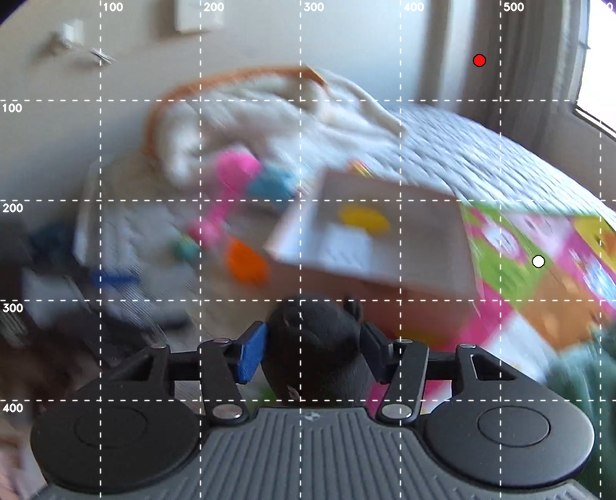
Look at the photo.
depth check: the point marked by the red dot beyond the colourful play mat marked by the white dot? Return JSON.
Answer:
{"result": true}
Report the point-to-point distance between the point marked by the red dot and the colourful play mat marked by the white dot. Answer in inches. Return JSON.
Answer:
{"result_in": 71.0}
